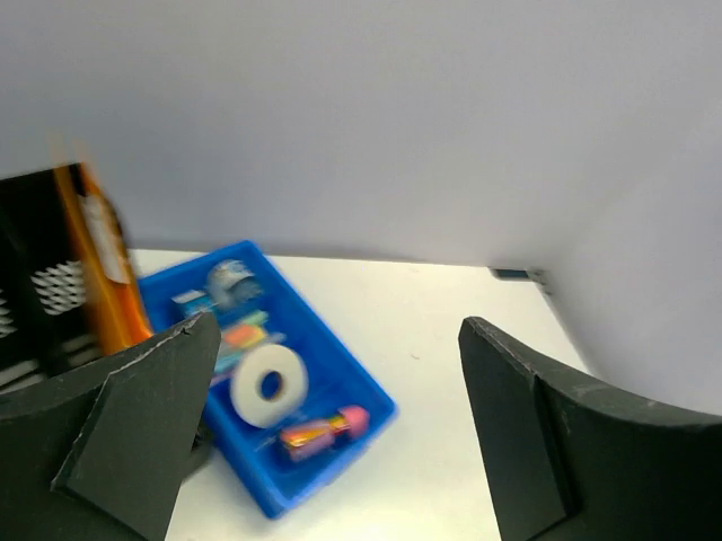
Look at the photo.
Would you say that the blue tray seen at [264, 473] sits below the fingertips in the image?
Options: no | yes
yes
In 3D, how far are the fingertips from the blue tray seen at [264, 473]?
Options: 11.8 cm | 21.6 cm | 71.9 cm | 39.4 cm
39.4 cm
